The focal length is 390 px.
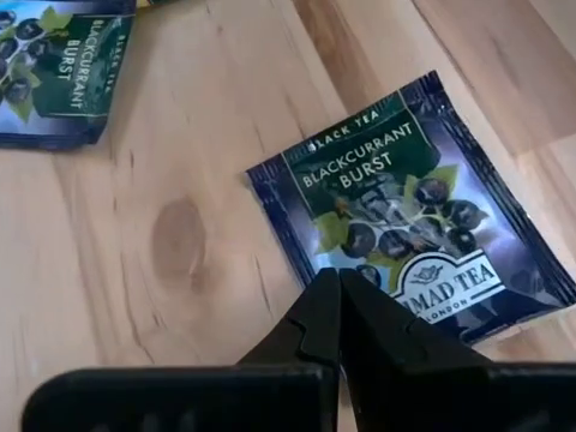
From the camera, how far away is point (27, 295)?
0.376 feet

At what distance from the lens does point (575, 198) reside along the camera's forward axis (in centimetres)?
11.7

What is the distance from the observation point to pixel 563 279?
10.8 centimetres

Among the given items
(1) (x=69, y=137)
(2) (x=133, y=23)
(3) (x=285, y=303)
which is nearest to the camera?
(3) (x=285, y=303)

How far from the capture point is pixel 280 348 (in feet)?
0.206

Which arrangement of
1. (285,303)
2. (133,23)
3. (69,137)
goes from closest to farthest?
(285,303) < (69,137) < (133,23)

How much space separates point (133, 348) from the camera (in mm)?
108

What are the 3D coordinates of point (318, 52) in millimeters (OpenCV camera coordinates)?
(11, -60, 142)

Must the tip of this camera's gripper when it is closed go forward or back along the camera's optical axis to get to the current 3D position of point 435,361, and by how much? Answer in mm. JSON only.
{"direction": "back", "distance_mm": 51}

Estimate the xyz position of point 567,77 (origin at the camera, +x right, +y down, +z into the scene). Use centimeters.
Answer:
(9.9, -4.9, 13.3)

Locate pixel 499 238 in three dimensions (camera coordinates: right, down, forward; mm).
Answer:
(61, 6, 109)

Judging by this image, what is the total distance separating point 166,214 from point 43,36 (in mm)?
84

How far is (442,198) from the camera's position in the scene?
0.113 metres

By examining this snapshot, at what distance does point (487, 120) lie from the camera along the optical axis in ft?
0.422

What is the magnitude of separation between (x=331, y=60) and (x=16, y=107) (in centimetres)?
10.9

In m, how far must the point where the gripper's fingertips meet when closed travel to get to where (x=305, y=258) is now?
0.013

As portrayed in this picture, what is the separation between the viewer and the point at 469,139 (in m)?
0.122

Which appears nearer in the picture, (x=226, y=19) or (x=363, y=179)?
(x=363, y=179)

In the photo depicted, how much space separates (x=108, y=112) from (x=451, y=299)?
0.122m

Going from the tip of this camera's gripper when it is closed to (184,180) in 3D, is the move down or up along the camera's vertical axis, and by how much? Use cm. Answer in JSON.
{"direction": "up", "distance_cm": 3.0}

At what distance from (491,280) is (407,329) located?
0.166 feet

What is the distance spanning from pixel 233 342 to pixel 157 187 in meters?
0.054

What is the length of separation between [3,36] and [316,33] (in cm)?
11.3

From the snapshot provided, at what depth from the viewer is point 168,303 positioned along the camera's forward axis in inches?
4.41

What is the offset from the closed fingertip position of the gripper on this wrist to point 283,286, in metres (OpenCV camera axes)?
(-0.017, 0.001, 0.003)

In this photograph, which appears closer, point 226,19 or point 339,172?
point 339,172
